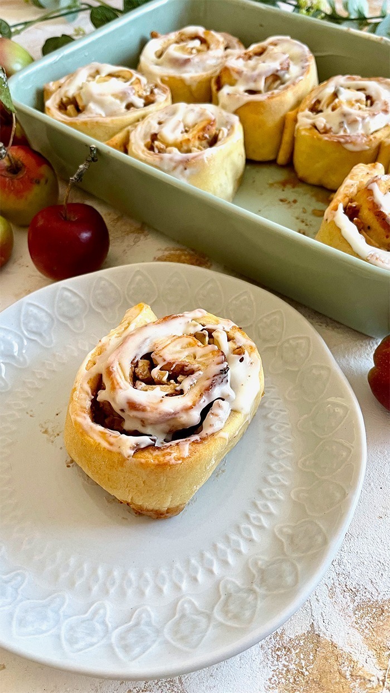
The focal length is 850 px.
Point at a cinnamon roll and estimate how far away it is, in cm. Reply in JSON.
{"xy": [162, 405], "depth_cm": 34.4}
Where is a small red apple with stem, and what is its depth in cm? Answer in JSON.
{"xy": [69, 235], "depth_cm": 43.8}
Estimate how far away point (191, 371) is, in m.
0.360
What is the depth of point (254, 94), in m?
0.506
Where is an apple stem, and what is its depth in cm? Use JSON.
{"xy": [79, 175], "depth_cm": 43.4}
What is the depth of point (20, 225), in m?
0.496
